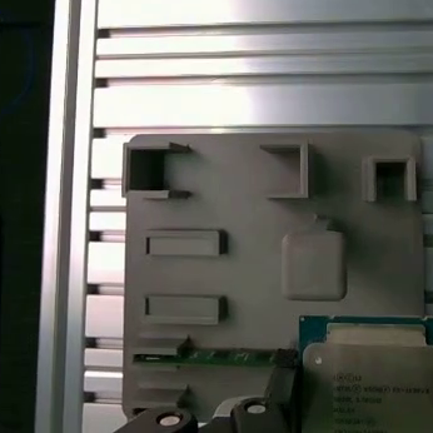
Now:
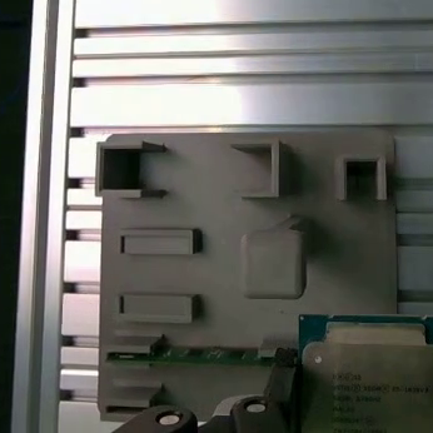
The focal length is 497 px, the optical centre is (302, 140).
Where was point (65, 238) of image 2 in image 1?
[89, 239]
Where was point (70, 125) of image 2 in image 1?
[93, 126]
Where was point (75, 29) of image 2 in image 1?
[98, 29]
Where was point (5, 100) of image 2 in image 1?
[12, 101]
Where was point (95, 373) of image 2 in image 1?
[120, 375]
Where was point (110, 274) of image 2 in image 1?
[135, 276]
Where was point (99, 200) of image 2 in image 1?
[123, 201]
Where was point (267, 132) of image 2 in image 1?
[293, 132]
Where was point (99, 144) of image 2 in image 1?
[125, 145]
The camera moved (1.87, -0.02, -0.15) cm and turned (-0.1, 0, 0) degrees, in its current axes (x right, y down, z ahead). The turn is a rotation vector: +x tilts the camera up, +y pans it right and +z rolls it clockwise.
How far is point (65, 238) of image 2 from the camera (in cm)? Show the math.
Same point in image 1: (89, 239)
Lens distortion: small
Without the rotation = (89, 239) rotated by (0.1, 0, 0) degrees = (89, 238)
Disparity in x = 89 - 65 = 24 px
Pixels from centre = 89 - 302 = -213 px
Depth = (focal length * move right - pixels from centre * move ahead) / disparity = (497 * 1.87 - (-213) * (-0.15)) / 24 = (929.39 - 31.95) / 24 = 897.44 / 24 = 37.4 cm
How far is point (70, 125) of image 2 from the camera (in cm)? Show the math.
Same point in image 1: (93, 126)
Lens distortion: small
Without the rotation = (93, 126) rotated by (0.1, 0, 0) degrees = (93, 125)
Disparity in x = 93 - 70 = 23 px
Pixels from centre = 93 - 302 = -209 px
Depth = (focal length * move right - pixels from centre * move ahead) / disparity = (497 * 1.87 - (-209) * (-0.15)) / 23 = (929.39 - 31.35) / 23 = 898.04 / 23 = 39.0 cm
